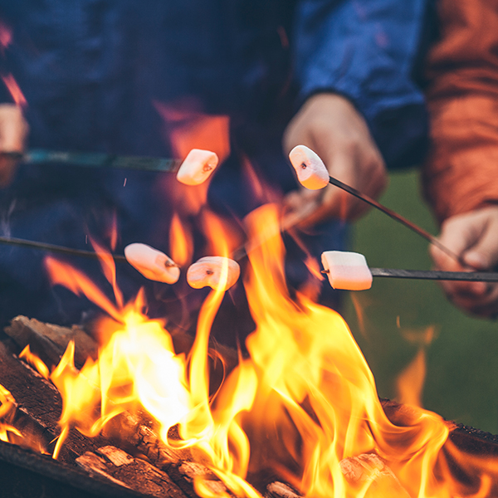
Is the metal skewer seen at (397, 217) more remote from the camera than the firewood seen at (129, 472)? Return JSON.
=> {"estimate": true}
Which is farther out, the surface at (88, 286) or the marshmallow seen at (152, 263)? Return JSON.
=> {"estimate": "surface at (88, 286)"}
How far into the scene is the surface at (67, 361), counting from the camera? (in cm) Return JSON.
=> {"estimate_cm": 46.3}
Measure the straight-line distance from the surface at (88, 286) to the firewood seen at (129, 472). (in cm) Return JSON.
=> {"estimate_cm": 20.3}
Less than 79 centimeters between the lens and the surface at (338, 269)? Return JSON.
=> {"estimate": true}
